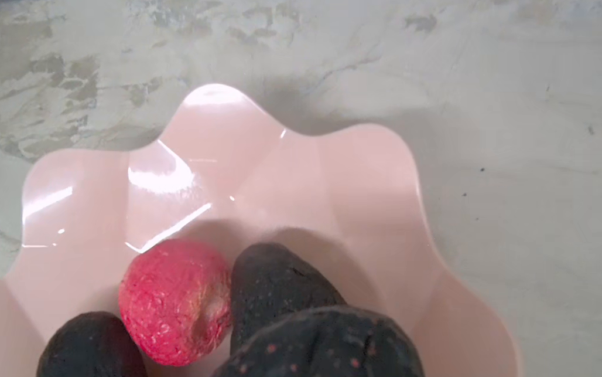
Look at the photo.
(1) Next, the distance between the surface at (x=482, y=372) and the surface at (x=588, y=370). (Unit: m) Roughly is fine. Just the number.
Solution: 0.08
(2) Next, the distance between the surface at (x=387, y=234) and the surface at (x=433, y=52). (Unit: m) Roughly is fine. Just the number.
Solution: 0.16
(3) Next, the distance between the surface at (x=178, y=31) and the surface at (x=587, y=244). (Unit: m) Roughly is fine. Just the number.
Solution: 0.33
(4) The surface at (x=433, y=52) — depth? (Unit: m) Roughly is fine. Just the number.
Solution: 0.29
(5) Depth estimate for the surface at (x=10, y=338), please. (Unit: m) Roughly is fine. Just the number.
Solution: 0.20
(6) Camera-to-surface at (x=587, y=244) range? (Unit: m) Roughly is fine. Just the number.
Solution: 0.21
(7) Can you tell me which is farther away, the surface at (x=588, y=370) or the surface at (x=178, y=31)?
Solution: surface at (x=178, y=31)
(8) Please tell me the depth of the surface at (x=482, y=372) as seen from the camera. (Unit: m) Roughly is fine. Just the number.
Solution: 0.14
